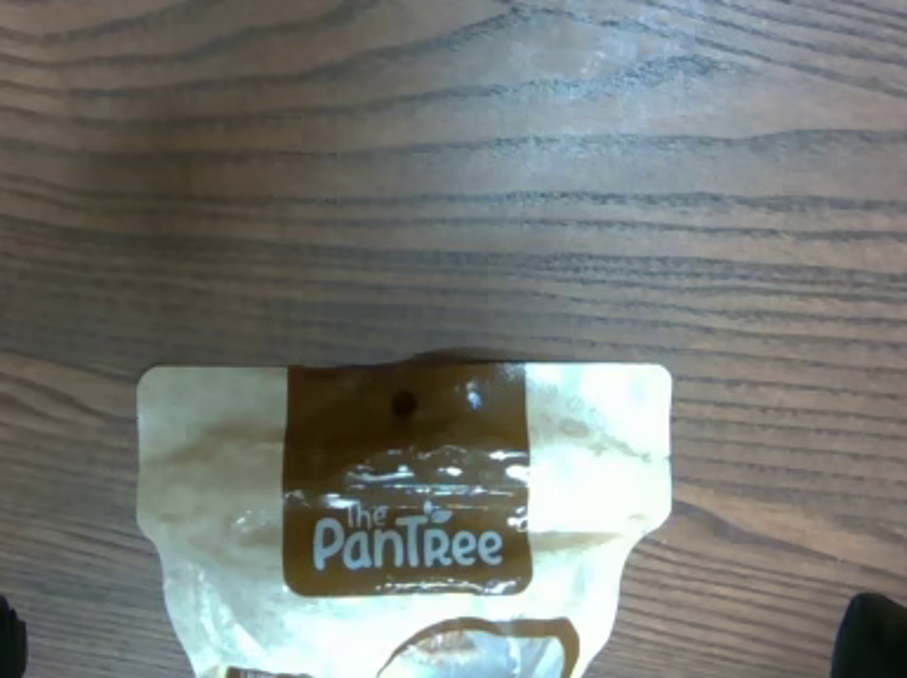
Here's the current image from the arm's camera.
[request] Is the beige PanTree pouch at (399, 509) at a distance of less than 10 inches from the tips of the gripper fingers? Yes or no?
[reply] yes
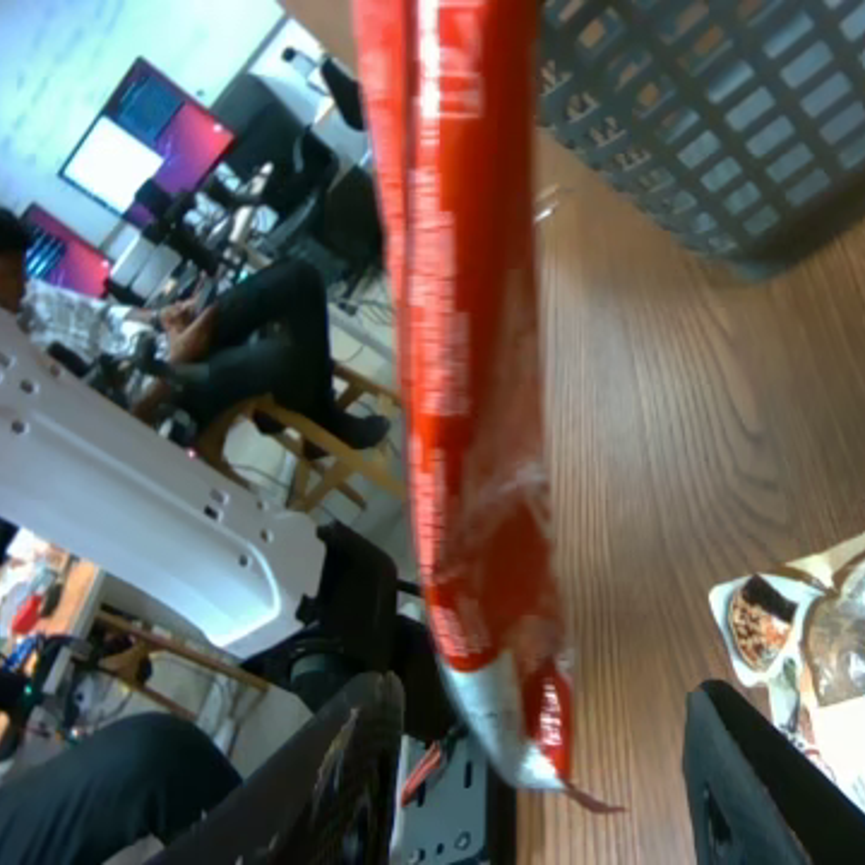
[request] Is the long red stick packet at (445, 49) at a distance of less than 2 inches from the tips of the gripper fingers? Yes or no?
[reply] no
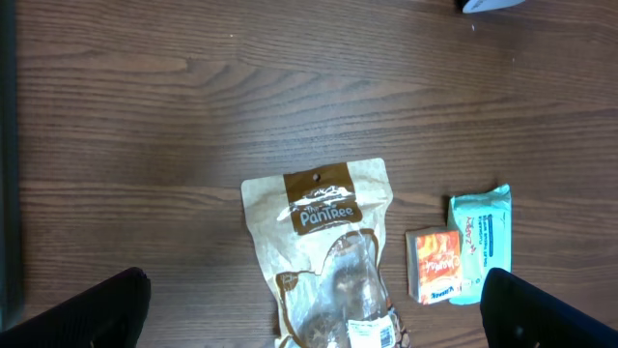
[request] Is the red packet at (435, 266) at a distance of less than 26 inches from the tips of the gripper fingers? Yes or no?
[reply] yes
